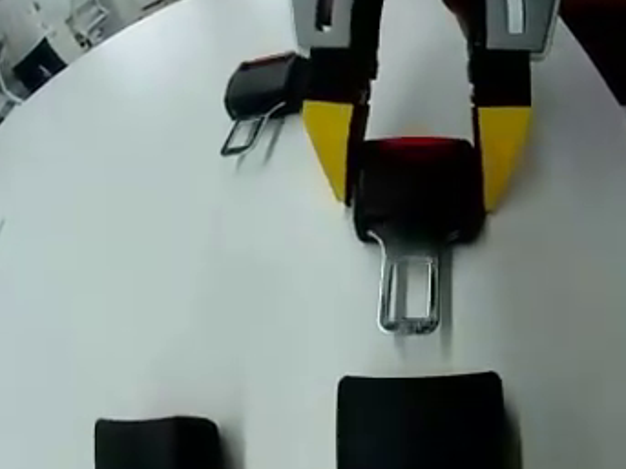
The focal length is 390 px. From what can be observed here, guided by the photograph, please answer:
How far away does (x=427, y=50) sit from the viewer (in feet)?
0.77

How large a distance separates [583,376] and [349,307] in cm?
9.5

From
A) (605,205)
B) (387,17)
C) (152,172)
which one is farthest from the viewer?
(387,17)

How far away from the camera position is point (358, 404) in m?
0.10

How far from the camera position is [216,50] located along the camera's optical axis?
12.55 inches

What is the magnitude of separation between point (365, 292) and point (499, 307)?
5.3 centimetres

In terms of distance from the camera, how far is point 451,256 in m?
0.15

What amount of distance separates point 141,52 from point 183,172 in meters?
0.29

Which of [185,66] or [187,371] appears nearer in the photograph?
[187,371]

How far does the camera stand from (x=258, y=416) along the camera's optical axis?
0.446ft

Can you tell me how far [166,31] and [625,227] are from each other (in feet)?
1.63

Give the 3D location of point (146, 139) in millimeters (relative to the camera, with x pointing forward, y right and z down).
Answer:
(265, -126, -74)

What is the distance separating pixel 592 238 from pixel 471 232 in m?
0.06

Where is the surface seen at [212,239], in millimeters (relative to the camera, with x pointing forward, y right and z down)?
(189, -50, 1)

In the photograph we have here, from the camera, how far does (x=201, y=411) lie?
0.472 ft

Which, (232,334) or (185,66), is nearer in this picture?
(232,334)

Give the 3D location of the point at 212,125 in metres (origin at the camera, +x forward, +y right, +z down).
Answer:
(0.246, -0.069, -0.073)

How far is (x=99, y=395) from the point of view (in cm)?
16.4

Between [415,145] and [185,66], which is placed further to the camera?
[185,66]

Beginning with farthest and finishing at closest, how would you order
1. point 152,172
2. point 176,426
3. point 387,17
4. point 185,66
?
point 185,66
point 387,17
point 152,172
point 176,426

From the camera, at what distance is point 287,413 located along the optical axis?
134 millimetres

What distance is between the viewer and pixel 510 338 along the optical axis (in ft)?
0.41

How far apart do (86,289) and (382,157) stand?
181mm
